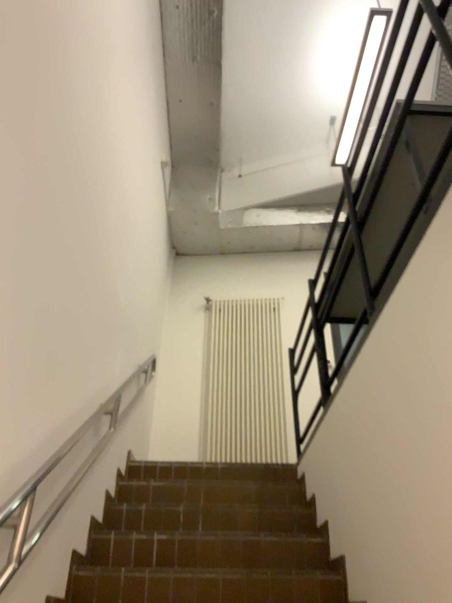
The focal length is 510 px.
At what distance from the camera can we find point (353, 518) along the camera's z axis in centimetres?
209

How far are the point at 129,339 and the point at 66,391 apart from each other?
1.38 m

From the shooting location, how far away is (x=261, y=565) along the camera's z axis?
237 centimetres

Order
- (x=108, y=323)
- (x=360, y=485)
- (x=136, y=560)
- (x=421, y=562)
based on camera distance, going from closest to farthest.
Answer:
(x=421, y=562), (x=360, y=485), (x=136, y=560), (x=108, y=323)

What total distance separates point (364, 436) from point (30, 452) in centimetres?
123

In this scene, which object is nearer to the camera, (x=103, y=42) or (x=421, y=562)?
(x=421, y=562)

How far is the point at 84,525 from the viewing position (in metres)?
2.36

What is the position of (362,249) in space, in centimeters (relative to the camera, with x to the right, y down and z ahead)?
(72, -24, 266)

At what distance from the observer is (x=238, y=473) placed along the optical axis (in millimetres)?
3564

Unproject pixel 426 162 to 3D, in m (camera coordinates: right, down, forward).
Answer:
(0.83, -0.55, 2.11)

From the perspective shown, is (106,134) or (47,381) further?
(106,134)

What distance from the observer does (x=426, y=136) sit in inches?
80.7

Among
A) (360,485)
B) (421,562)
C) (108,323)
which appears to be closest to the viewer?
(421,562)

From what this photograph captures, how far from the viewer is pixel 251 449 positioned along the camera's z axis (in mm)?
4617

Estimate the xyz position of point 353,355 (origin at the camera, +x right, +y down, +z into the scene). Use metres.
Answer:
(0.59, 0.28, 2.36)

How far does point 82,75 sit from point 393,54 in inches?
48.4

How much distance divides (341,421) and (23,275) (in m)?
1.58

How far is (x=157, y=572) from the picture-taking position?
2291mm

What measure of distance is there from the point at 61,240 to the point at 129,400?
1897 mm

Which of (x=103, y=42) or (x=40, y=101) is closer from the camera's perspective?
(x=40, y=101)

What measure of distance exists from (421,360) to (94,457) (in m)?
1.70

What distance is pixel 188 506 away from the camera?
3.06m

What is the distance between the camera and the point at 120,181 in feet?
9.51
